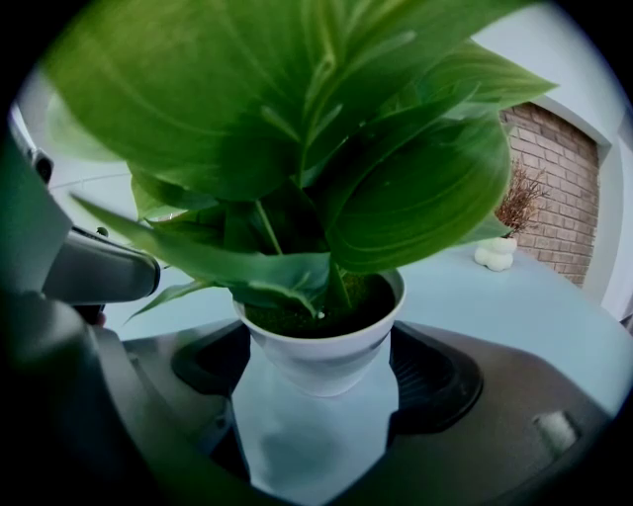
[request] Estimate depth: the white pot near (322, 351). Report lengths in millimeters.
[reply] It's about 50 mm away.
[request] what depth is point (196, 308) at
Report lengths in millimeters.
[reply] It's about 201 mm away.
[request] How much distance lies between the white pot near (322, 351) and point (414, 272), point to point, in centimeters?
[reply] Around 30.3 cm, point to point.
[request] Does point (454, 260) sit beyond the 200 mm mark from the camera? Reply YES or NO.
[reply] YES.
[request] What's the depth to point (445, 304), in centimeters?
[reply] About 17.1 cm.
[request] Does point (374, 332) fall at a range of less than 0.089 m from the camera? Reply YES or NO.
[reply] YES.
